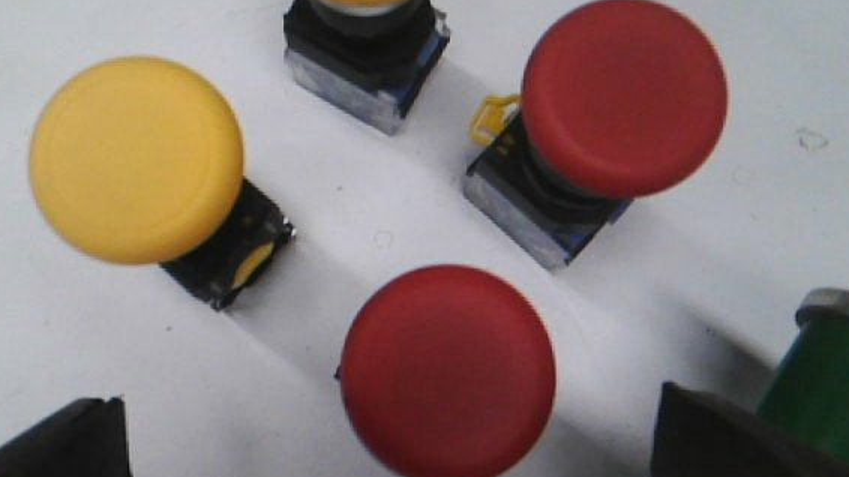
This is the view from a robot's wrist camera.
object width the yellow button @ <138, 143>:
3.7 cm
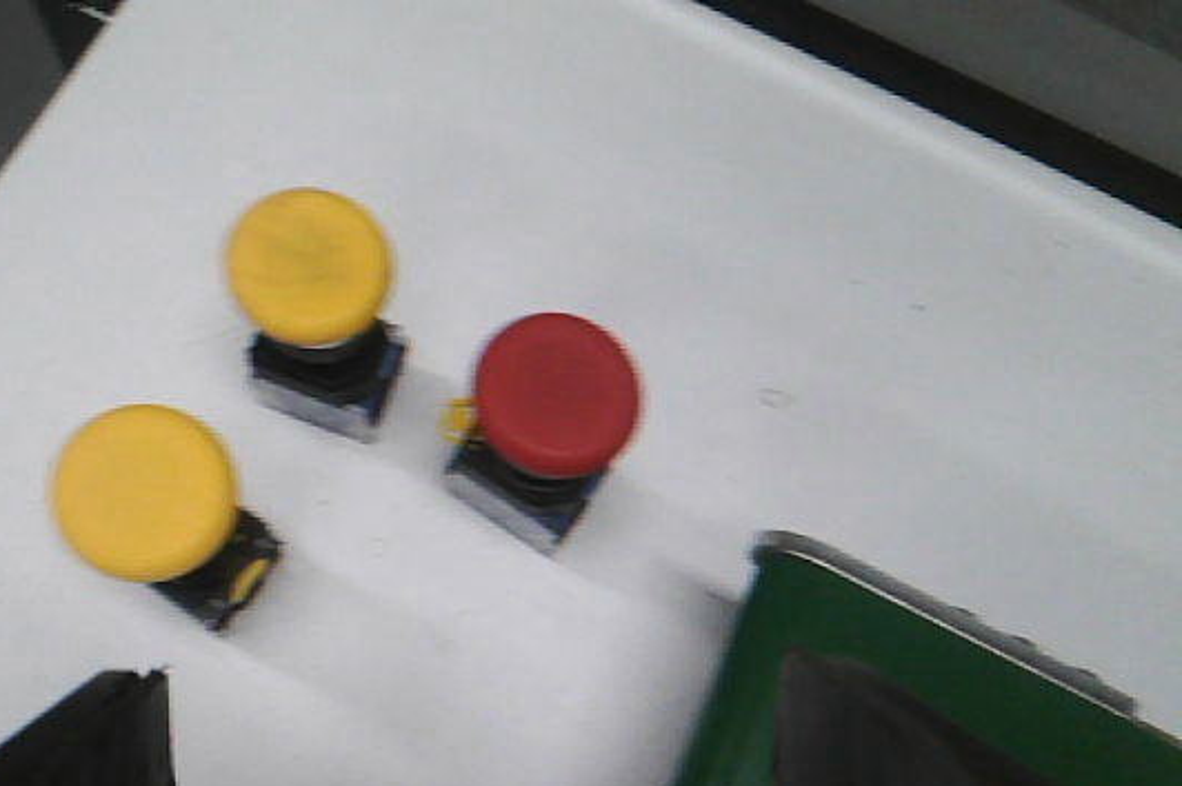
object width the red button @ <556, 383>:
3.6 cm
